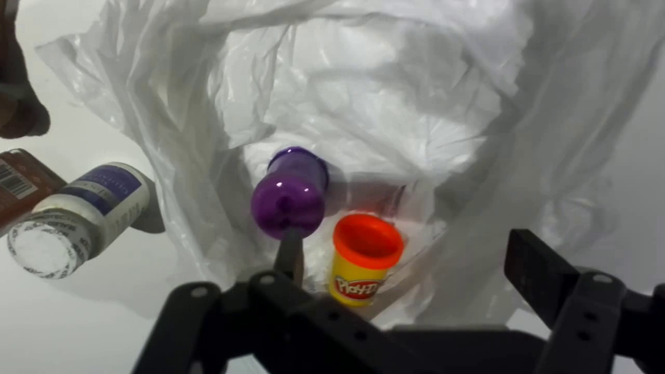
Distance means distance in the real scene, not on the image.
How far is the spot at pixel <407, 355> to the spot at pixel <261, 95>? No need to be exact. Don't use digits.
=> twenty centimetres
What distance separates the spot at pixel <637, 205> from the camera? No need to be exact. Don't use digits.
=> twenty-eight centimetres
From the camera's point of view, is the spot at pixel <27, 170> more than 50 centimetres away?
=> no
In this picture, how far from the camera is the spot at pixel <62, 191>? No need to be exact. Don't use digits.
=> twenty-four centimetres
What's the as-the-crow-flies distance from the spot at pixel <62, 191> to the spot at pixel <589, 75>? No need to be exact. Don't use digits.
=> thirty-three centimetres
